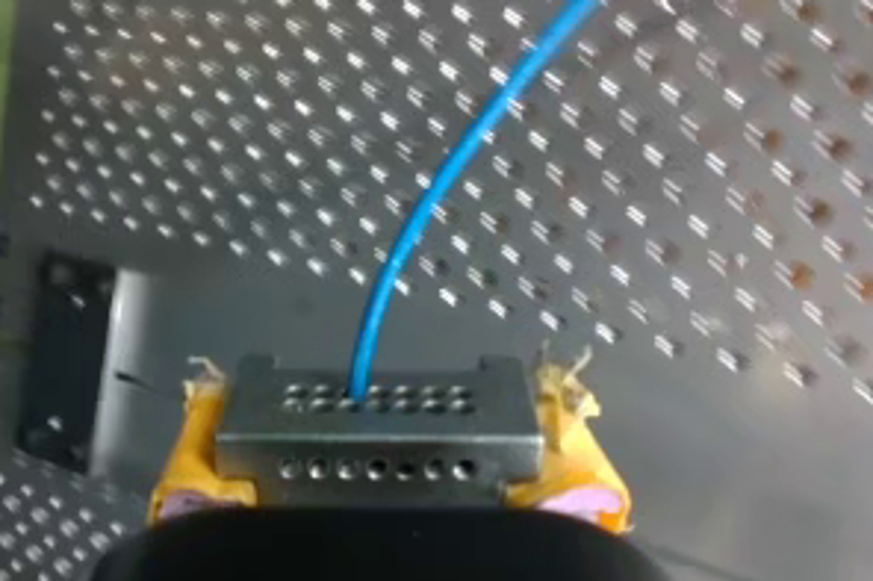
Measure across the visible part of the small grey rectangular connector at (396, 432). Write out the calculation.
Real span ≈ 4.3 cm
Edges: (219, 432), (541, 432)
Apparent span = 541 − 219 = 322 px
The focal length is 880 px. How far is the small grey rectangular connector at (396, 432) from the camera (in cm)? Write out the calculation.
Distance = focal length × real span / apparent span = 880 × 4.3 / 322 = 11.8 cm
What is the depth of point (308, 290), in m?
0.356
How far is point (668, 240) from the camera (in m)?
0.291
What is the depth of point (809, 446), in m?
0.275
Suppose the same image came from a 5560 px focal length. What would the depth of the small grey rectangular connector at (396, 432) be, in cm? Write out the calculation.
Distance = focal length × real span / apparent span = 5560 × 4.3 / 322 = 74.2 cm
